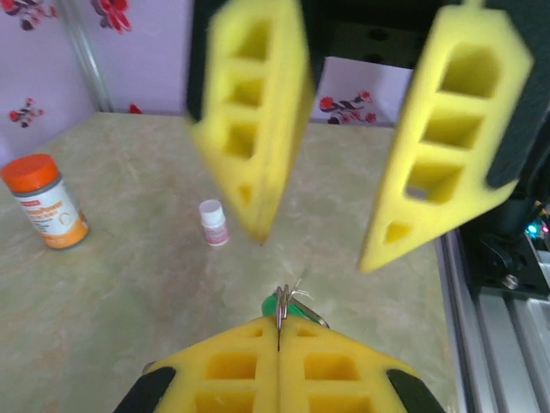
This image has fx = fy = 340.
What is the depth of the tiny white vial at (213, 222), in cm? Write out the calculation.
True span: about 5.6 cm
Edge pixels: (207, 199), (219, 244)
Apparent span = sqrt((219 - 207)^2 + (244 - 199)^2) = 47 px
Distance = focal length * true span / apparent span = 340 * 5.6 / 47 = 40.5 cm
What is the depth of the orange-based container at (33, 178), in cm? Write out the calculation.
True span: about 11.4 cm
Edge pixels: (21, 158), (76, 243)
Apparent span = sqrt((76 - 21)^2 + (243 - 158)^2) = 101 px
Distance = focal length * true span / apparent span = 340 * 11.4 / 101 = 38.4 cm
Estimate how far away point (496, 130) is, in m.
0.071
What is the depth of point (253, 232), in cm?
9.2
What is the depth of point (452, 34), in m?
0.069
